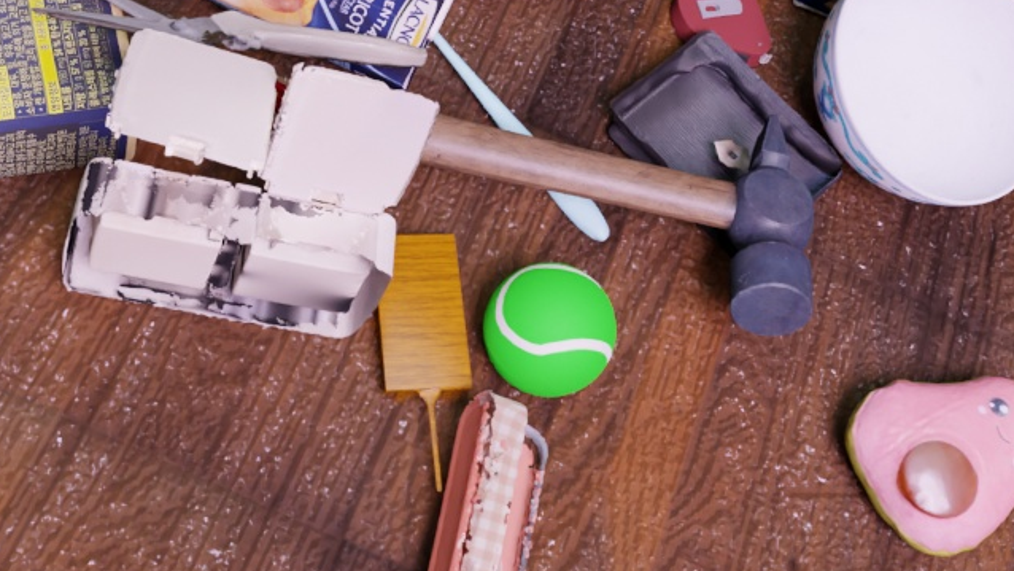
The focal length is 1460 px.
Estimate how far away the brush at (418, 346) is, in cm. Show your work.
Opposite edges: (412, 233), (439, 491)
Actual size across the view ~ 12.8 cm
Apparent size = sqrt((439 - 412)**2 + (491 - 233)**2) = 259 px
Depth = focal length * actual size / apparent size = 1460 * 12.8 / 259 = 72.2 cm
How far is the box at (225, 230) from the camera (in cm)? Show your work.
Opposite edges: (85, 171), (395, 237)
Actual size across the view ~ 14.1 cm
Apparent size = sqrt((395 - 85)**2 + (237 - 171)**2) = 317 px
Depth = focal length * actual size / apparent size = 1460 * 14.1 / 317 = 64.9 cm
